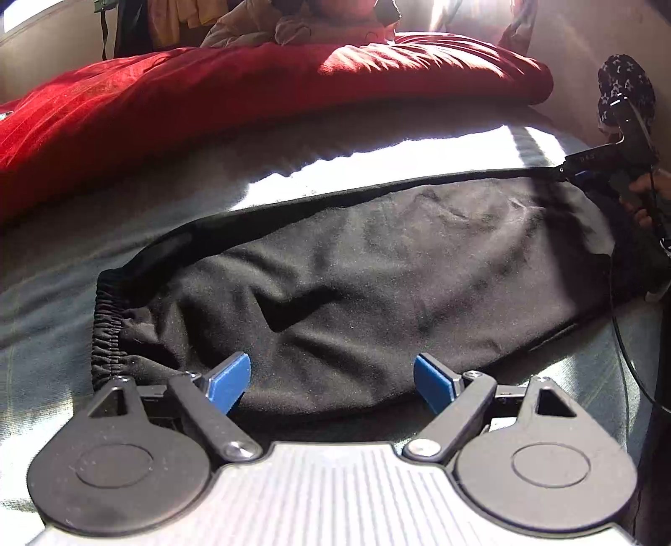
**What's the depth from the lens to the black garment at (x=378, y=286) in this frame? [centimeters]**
Around 21.5 cm.

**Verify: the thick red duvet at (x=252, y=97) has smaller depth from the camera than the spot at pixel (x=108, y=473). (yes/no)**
no

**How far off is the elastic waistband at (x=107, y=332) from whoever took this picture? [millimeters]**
Roughly 154 mm.

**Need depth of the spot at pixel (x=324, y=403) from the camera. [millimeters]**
154 mm or so.

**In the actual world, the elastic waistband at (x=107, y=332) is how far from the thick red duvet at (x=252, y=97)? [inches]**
My estimate is 12.5 in.

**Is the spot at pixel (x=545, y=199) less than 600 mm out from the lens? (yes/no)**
yes

